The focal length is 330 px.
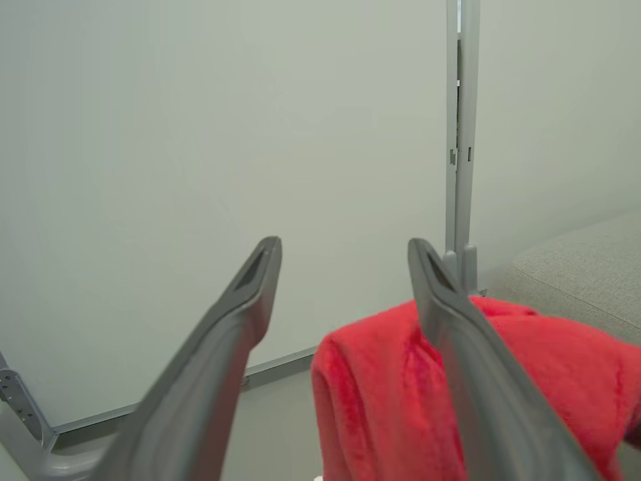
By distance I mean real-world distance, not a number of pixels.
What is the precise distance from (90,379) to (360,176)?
0.672 metres

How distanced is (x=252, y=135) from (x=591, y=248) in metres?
0.618

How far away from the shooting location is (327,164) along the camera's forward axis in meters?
0.656

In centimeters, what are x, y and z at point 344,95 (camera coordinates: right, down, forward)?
(4.9, -28.1, 61.9)

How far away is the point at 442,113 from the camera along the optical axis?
69.9 cm

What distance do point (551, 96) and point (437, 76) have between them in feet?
1.155

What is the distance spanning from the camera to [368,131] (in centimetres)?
66.0

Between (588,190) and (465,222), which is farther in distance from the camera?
(588,190)

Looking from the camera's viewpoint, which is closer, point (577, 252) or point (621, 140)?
point (577, 252)

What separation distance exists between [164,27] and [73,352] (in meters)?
0.595

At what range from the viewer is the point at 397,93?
2.138ft

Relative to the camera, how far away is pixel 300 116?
0.608 meters

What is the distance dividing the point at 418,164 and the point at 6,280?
0.802m

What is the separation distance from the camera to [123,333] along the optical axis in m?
0.640

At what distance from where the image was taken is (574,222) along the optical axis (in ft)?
3.118

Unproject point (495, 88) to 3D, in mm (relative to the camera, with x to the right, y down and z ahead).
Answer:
(408, -353, 720)

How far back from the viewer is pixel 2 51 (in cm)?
44.0

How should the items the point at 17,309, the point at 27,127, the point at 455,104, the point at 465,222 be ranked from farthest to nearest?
1. the point at 465,222
2. the point at 455,104
3. the point at 17,309
4. the point at 27,127

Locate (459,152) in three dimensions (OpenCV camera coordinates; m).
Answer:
(0.331, -0.208, 0.749)

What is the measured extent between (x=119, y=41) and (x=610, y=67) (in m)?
1.142

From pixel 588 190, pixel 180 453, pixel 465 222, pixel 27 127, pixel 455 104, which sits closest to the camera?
pixel 180 453

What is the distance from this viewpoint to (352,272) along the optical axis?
0.759 metres

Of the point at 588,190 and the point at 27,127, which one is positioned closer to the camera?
the point at 27,127
